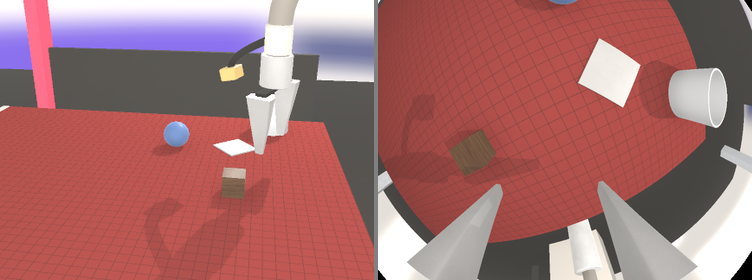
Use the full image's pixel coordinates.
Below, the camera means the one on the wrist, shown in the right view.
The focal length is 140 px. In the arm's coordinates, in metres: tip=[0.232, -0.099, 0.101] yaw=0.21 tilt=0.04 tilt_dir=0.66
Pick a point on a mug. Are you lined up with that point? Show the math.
Mug: at (696, 95)
Going straight down, the gripper lands at: (548, 160)
Offset right in the picture ≈ 0.198 m
Offset up in the picture ≈ 0.095 m
Picture right, in the arm's axes = (cos(yaw), sin(yaw)) = (cos(0.21), sin(0.21)) = (0.978, 0.208)
Picture up, in the arm's axes = (-sin(yaw), cos(yaw)) = (-0.208, 0.978)
Move = offset right × picture right + offset up × picture up = 0.198 × (0.978, 0.208) + 0.095 × (-0.208, 0.978) = (0.174, 0.134) m
Target = tip + move = (0.232, -0.099) + (0.174, 0.134) = (0.406, 0.035) m
Distance to move = √(0.174² + 0.134²) = 0.220 m
Lined up (within 0.02 m)? 0.220 ≥ 0.02, so no
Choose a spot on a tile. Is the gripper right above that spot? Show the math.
Tile: at (610, 73)
Going straight down, the gripper lands at: (548, 160)
Offset right in the picture ≈ 0.085 m
Offset up in the picture ≈ 0.115 m
Picture right, in the arm's axes = (cos(yaw), sin(yaw)) = (cos(0.21), sin(0.21)) = (0.978, 0.208)
Picture up, in the arm's axes = (-sin(yaw), cos(yaw)) = (-0.208, 0.978)
Move = offset right × picture right + offset up × picture up = 0.085 × (0.978, 0.208) + 0.115 × (-0.208, 0.978) = (0.059, 0.130) m
Target = tip + move = (0.232, -0.099) + (0.059, 0.130) = (0.291, 0.031) m
Distance to move = √(0.059² + 0.130²) = 0.143 m
Lined up (within 0.02 m)? 0.143 ≥ 0.02, so no
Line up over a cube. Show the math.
Cube: at (473, 152)
Going straight down, the gripper lands at: (548, 160)
Offset right in the picture ≈ -0.086 m
Offset up in the picture ≈ 0.030 m
Picture right, in the arm's axes = (cos(yaw), sin(yaw)) = (cos(0.21), sin(0.21)) = (0.978, 0.208)
Picture up, in the arm's axes = (-sin(yaw), cos(yaw)) = (-0.208, 0.978)
Move = offset right × picture right + offset up × picture up = -0.086 × (0.978, 0.208) + 0.030 × (-0.208, 0.978) = (-0.090, 0.011) m
Target = tip + move = (0.232, -0.099) + (-0.090, 0.011) = (0.142, -0.088) m
Distance to move = √((-0.090)² + 0.011²) = 0.091 m
Lined up to begin with (within 0.02 m)? 0.091 ≥ 0.02, so no
